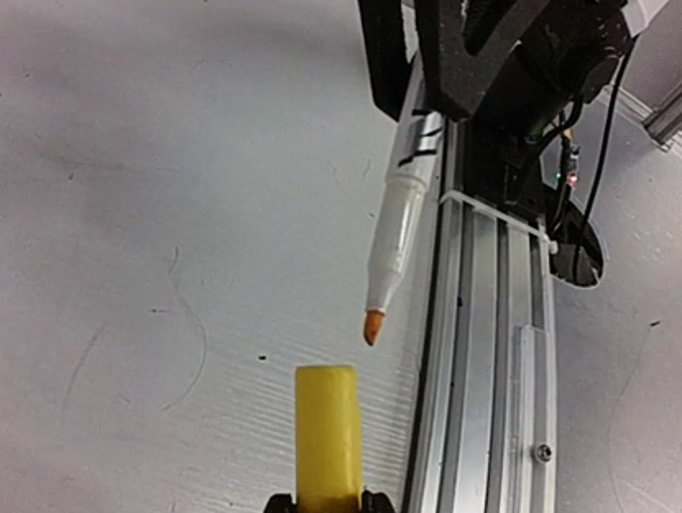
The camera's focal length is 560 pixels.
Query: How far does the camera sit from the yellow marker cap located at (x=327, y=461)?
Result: Maybe 0.091 metres.
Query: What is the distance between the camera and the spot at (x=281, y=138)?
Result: It's about 0.357 metres away.
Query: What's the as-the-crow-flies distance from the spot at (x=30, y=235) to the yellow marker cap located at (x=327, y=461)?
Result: About 0.226 metres.
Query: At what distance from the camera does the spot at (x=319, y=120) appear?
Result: Its depth is about 0.382 metres.
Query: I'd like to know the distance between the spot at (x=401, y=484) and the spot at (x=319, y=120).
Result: ~0.243 metres
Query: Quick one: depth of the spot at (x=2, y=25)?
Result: Close to 0.306 metres.
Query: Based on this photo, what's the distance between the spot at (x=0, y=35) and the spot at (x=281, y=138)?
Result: Roughly 0.206 metres.
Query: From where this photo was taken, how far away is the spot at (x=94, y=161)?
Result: It's about 0.289 metres away.
